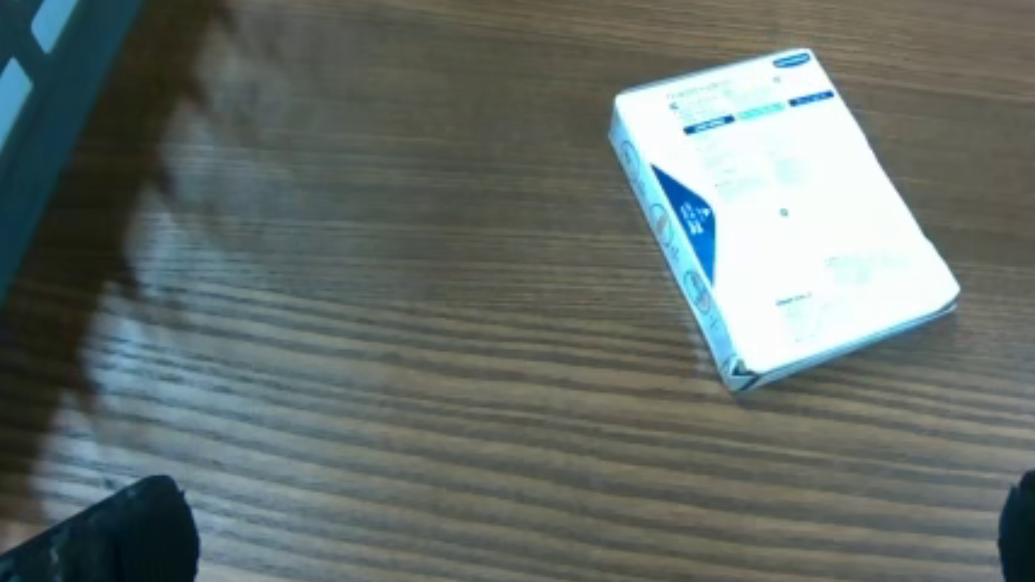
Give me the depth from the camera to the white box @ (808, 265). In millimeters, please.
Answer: 249
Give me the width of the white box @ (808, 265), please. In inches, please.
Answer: 3.2
